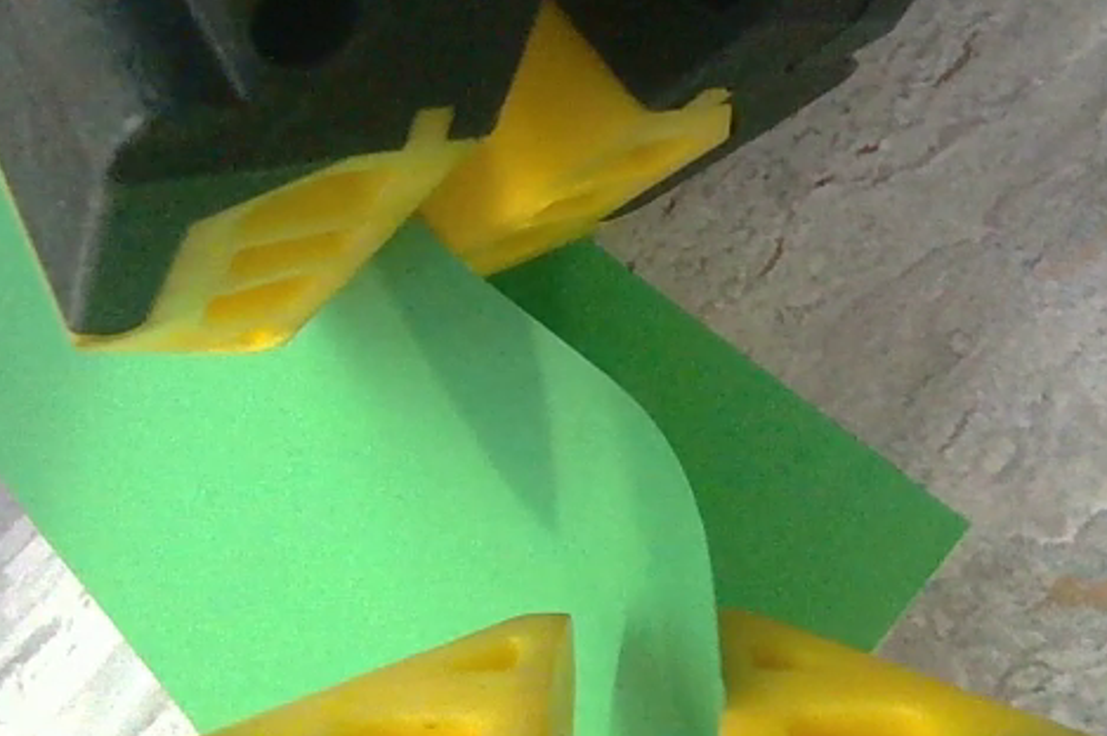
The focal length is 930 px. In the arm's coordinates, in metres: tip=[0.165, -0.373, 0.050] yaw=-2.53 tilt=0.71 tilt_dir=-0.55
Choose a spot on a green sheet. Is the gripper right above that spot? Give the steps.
Green sheet: at (286, 520)
Spot straight below the gripper: (631, 661)
Offset right in the picture ≈ -0.058 m
Offset up in the picture ≈ 0.013 m
Picture right, in the arm's axes = (cos(yaw), sin(yaw)) = (cos(-2.53), sin(-2.53)) = (-0.819, -0.574)
Picture up, in the arm's axes = (-sin(yaw), cos(yaw)) = (0.574, -0.819)
Move = offset right * picture right + offset up * picture up = -0.058 * (-0.819, -0.574) + 0.013 * (0.574, -0.819) = (0.055, 0.023) m
Target = tip + move = (0.165, -0.373) + (0.055, 0.023) = (0.220, -0.350) m
Distance to move = sqrt(0.055^2 + 0.023^2) = 0.060 m
Lined up (within 0.02 m)? 0.060 >= 0.02, so no
